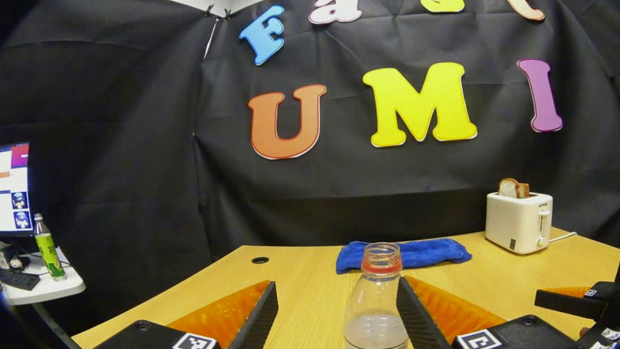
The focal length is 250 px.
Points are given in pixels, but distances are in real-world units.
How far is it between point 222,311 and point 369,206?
66.0cm

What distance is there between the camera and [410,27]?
2.277 ft

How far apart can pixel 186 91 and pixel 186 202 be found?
1.677 ft

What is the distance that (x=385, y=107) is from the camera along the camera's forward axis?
720 mm

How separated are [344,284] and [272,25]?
3.611 feet

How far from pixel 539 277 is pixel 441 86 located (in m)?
0.68

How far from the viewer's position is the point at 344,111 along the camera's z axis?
76.4 cm

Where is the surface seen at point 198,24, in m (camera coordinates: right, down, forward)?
(-0.587, -0.845, 0.916)

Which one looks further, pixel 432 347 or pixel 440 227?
pixel 440 227

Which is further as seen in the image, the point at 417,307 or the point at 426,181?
the point at 426,181

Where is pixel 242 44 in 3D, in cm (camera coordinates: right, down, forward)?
(-31.4, -64.8, 91.8)

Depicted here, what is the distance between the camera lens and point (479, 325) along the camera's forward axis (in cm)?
7.1

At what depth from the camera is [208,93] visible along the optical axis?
0.94 m

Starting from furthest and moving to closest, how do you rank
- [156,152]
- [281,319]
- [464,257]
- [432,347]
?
[156,152], [464,257], [281,319], [432,347]

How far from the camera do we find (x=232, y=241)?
2.895 feet

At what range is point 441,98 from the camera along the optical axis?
0.66m

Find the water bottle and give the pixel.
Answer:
(376, 327)

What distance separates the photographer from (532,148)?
1.805ft
